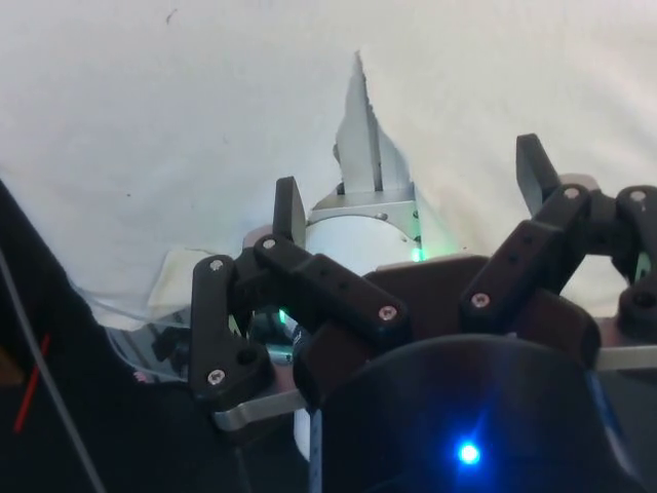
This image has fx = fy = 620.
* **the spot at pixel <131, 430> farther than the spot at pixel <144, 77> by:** 405 millimeters
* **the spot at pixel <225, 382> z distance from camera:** 141 millimeters
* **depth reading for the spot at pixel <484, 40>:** 525 millimeters
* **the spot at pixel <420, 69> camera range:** 545 millimeters
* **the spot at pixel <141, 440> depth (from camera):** 948 millimeters
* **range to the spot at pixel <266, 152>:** 612 millimeters
